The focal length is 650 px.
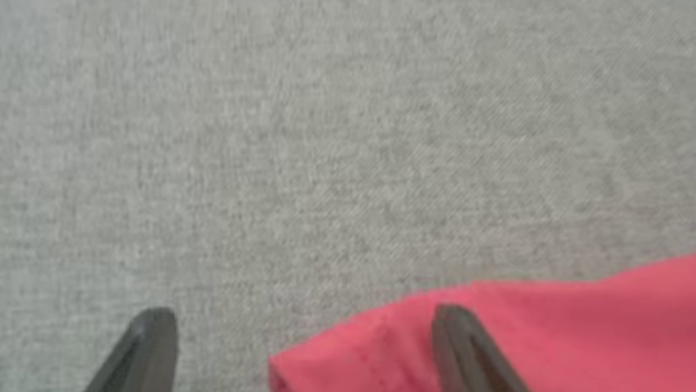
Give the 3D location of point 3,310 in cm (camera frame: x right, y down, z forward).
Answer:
(-6.2, 2.0, 11.1)

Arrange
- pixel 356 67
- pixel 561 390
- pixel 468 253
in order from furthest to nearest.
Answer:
pixel 356 67, pixel 468 253, pixel 561 390

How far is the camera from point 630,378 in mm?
108

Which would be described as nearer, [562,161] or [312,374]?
[312,374]

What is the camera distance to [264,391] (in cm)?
10.7

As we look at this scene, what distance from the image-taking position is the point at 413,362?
0.351 feet

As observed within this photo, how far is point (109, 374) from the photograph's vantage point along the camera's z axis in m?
0.087

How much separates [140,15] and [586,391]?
0.127m

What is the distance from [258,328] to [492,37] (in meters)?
0.091

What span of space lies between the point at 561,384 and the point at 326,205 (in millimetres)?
54

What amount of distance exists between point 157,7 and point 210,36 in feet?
0.055

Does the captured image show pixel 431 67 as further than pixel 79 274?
Yes

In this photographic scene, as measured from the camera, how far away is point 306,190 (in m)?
0.131

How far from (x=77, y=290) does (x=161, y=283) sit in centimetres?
1.5

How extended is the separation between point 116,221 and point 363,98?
5.9 cm

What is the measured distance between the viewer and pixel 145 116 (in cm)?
13.9

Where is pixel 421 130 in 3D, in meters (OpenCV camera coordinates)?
(0.015, -0.013, 0.142)

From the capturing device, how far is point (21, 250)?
0.387 ft

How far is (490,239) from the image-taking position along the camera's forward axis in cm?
12.7

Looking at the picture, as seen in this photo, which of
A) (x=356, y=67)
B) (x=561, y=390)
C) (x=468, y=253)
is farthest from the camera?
(x=356, y=67)

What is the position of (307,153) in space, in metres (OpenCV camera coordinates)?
(-0.008, -0.009, 0.136)

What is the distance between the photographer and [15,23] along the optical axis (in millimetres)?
154
